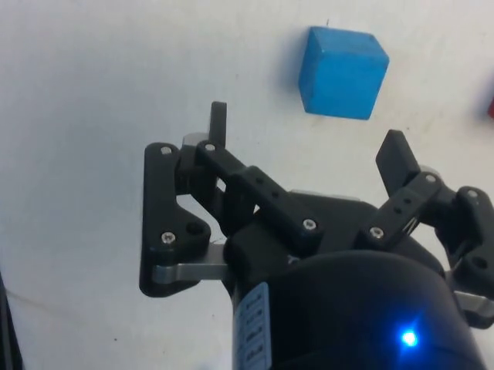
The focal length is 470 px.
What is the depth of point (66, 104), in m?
0.395
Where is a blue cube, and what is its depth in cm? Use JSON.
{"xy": [342, 72], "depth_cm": 33.1}
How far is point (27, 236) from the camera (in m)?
0.484
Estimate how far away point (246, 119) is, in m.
0.409
